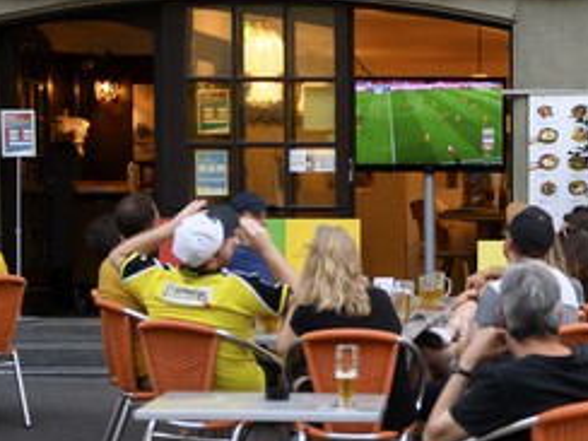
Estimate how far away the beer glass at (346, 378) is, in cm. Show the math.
Edge pixels: (344, 342), (344, 405)
Real size: about 22.8 cm
Size in pixels = 405 - 342 = 63 px
Focal length: about 2070 px
Distance from the camera = focal length * real size / size in pixels = 2070 * 22.8 / 63 = 749.1 cm
